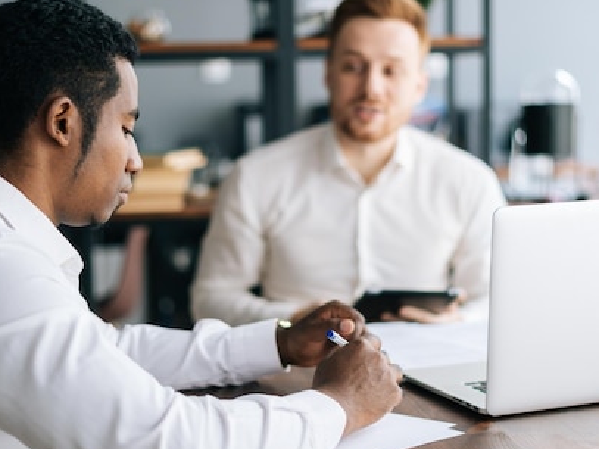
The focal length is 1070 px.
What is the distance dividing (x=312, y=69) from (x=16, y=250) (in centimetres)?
619

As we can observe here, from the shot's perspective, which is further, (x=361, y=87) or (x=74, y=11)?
(x=361, y=87)

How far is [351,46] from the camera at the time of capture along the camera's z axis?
8.40 feet

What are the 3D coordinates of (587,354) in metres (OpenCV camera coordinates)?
(0.36, 0.16, 1.34)

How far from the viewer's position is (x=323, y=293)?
2537 mm

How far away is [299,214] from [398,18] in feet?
1.73

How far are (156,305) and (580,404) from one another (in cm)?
339

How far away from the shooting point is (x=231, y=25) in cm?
703

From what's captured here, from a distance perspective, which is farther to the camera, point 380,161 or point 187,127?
point 187,127

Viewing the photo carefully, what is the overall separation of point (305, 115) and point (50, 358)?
234 inches

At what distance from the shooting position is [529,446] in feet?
4.04

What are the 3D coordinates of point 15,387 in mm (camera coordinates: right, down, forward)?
(-273, 157, 1037)

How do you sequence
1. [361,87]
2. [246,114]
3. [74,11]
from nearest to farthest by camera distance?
1. [74,11]
2. [361,87]
3. [246,114]

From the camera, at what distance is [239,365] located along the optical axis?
1.53 meters

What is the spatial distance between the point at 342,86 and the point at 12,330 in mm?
1630

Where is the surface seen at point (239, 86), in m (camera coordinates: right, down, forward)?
(-0.40, -0.91, 7.05)

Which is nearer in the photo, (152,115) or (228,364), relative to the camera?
(228,364)

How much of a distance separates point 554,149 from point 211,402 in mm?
2927

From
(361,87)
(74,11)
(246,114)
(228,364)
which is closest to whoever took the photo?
(74,11)

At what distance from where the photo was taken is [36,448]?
3.51ft

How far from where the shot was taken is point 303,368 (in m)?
1.62

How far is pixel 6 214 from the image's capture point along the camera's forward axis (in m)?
1.19

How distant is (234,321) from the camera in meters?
2.37
